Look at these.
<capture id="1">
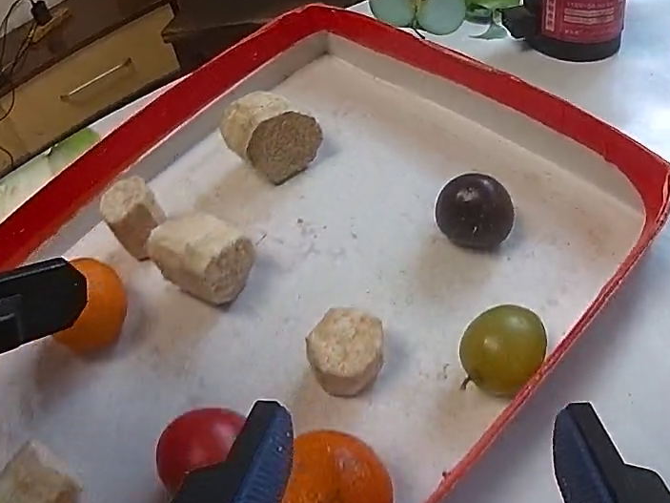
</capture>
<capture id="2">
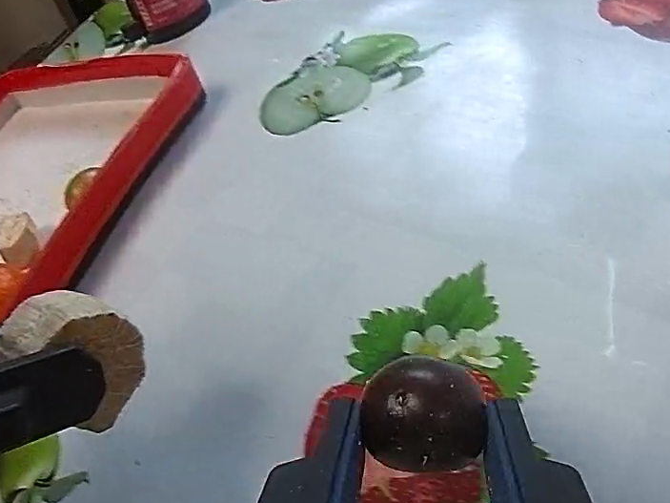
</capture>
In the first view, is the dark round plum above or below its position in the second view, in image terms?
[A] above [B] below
A
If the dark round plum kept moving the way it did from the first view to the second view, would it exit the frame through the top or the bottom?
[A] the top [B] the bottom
B
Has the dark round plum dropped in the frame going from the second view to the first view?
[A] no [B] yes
A
